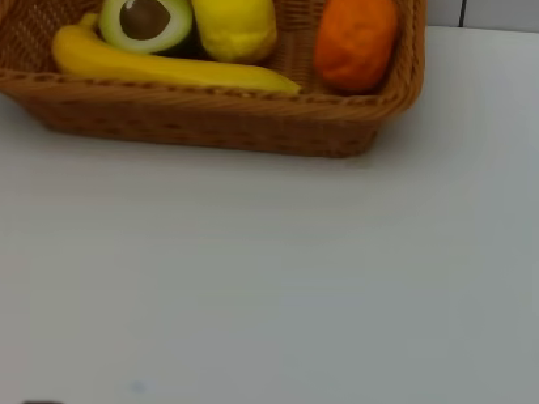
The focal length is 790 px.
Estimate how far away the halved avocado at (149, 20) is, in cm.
58.4
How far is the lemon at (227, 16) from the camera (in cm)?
55.1
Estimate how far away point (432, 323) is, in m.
0.463
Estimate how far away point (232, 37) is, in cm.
55.4
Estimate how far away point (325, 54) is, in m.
0.549
